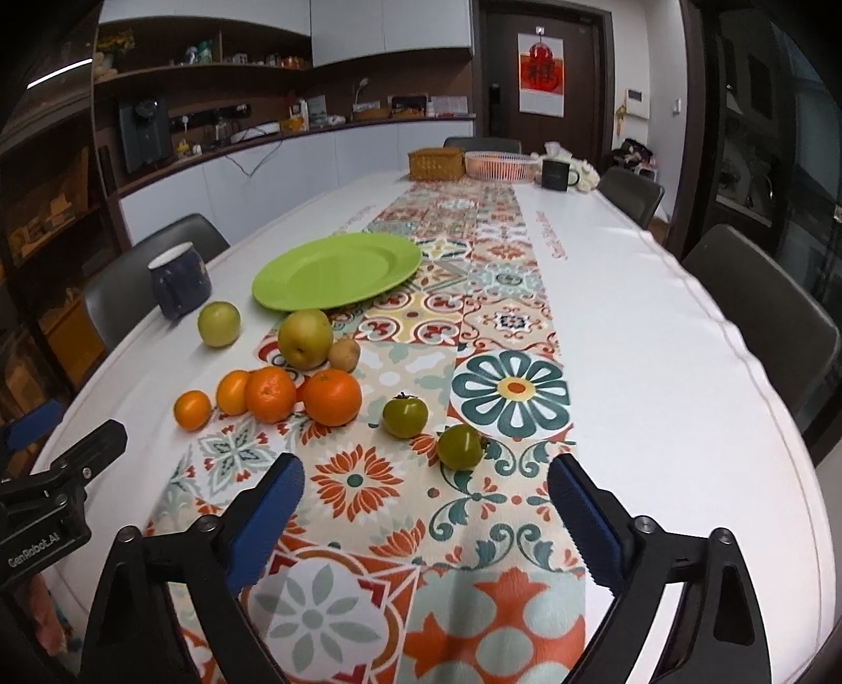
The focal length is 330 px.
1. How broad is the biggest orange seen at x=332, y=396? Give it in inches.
1.6 inches
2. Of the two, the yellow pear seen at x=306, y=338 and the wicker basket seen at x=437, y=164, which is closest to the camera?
The yellow pear
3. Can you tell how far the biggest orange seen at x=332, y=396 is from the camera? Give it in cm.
20.4 centimetres
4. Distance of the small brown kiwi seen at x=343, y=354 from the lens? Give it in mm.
250 millimetres
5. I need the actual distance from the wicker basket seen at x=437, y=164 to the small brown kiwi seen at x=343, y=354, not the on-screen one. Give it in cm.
85.5 centimetres
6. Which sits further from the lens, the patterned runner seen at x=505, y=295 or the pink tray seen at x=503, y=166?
The pink tray
